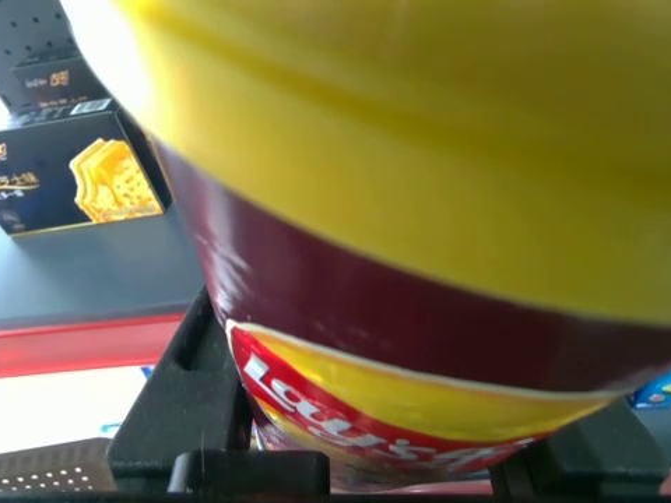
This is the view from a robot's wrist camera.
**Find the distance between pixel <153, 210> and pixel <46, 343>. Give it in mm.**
136

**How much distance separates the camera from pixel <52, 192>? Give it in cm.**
38.7

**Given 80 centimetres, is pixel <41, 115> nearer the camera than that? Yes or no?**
yes

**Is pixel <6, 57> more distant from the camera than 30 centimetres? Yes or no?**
yes

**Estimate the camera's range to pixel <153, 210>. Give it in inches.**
16.0

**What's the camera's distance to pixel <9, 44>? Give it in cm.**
45.9

